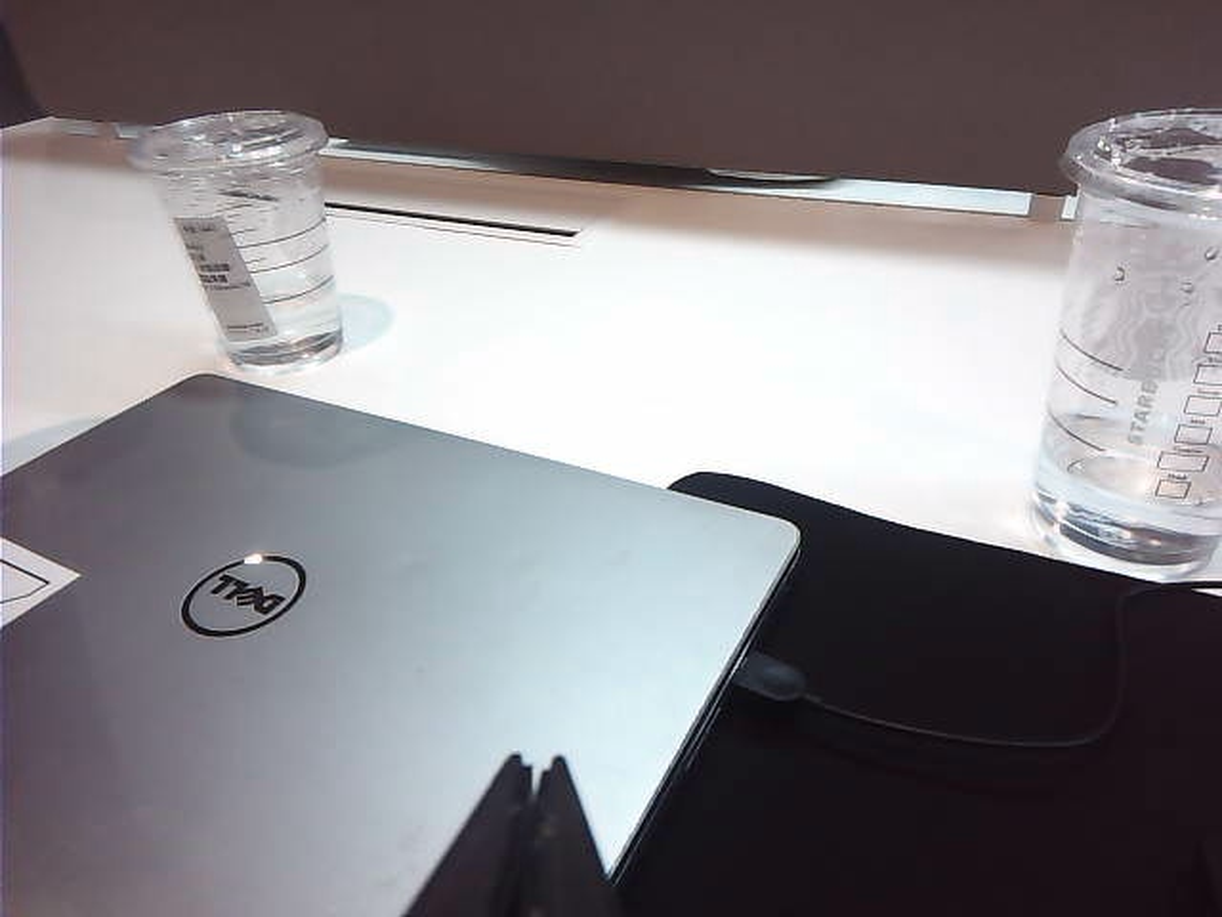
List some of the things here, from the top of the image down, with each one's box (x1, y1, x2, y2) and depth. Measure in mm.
1. clear plastic cup: [1035, 109, 1222, 579]; 296 mm
2. clear plastic cup: [130, 111, 342, 371]; 427 mm
3. silver laptop: [0, 376, 796, 917]; 273 mm
4. black desk mat: [619, 474, 1222, 917]; 236 mm
5. black cable: [733, 581, 1222, 751]; 262 mm

